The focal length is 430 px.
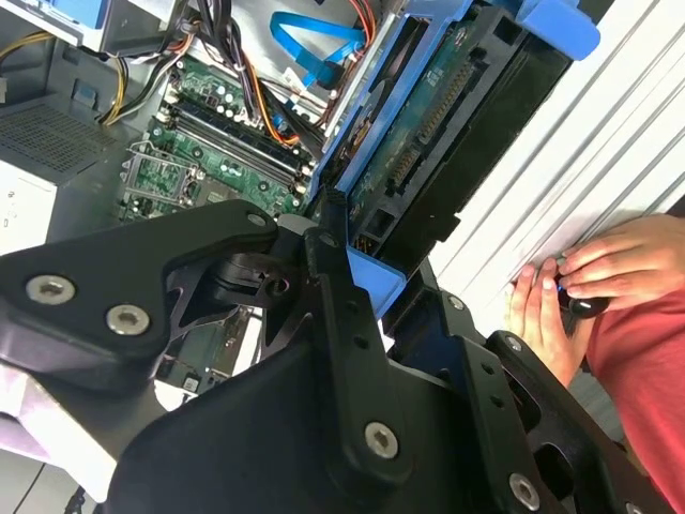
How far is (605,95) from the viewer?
0.421m

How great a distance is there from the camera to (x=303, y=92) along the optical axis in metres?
0.363

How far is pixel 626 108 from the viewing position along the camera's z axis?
426mm

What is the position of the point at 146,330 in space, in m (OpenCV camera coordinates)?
(-0.032, 0.013, 0.069)

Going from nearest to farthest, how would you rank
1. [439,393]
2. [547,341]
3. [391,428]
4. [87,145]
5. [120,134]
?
[391,428] → [439,393] → [87,145] → [120,134] → [547,341]

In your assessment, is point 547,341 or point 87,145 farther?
point 547,341

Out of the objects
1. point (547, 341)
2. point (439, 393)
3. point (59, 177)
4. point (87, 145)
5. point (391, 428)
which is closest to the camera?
point (391, 428)

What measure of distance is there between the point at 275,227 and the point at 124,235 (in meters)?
0.039

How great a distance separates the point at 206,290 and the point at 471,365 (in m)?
0.066

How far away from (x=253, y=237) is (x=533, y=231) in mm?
465

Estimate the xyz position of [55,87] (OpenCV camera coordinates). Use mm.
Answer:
(-286, -166, 419)

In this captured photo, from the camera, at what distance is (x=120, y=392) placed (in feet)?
0.222

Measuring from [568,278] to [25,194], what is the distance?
20.89 inches

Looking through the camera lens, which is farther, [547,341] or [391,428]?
[547,341]

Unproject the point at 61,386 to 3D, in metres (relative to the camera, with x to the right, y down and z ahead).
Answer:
(-0.044, 0.021, 0.065)

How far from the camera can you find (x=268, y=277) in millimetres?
112

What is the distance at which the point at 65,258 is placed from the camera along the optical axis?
0.242ft

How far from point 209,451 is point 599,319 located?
29.62 inches

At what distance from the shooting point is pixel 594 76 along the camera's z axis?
412 millimetres

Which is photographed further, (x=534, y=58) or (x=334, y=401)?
(x=534, y=58)

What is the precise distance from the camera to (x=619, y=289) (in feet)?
1.472

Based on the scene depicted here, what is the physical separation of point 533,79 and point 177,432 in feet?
0.342

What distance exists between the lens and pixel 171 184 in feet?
1.498
